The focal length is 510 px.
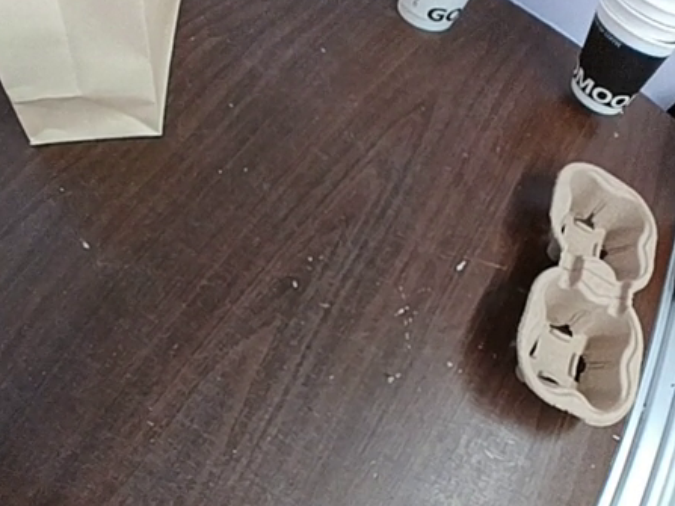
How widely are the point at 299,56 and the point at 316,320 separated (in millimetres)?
243

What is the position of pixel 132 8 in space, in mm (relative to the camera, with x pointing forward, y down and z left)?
(262, -144, 122)

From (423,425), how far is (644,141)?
406 millimetres

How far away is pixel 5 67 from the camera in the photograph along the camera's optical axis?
27.6 centimetres

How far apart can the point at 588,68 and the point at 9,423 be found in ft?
1.835

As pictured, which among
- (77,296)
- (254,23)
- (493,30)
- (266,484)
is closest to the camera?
(266,484)

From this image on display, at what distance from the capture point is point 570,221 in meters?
0.409

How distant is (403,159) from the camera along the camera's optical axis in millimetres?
405

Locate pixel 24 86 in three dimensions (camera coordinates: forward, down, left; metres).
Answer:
(0.297, -0.117, 0.218)

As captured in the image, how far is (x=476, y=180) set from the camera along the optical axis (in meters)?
0.410

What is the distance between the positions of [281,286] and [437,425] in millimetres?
140

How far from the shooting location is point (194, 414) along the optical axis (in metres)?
0.296

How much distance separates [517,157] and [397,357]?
0.219m

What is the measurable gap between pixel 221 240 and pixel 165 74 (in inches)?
6.26

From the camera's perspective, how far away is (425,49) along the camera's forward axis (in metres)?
0.469

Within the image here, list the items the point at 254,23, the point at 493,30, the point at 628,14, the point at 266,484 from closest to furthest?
the point at 266,484 → the point at 628,14 → the point at 254,23 → the point at 493,30

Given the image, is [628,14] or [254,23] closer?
[628,14]

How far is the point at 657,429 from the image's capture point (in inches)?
13.40

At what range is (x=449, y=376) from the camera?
334mm

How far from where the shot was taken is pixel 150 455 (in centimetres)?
28.1

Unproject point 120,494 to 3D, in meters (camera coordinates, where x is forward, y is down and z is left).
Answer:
(0.267, 0.143, 0.136)

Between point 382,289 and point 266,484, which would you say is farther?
point 382,289
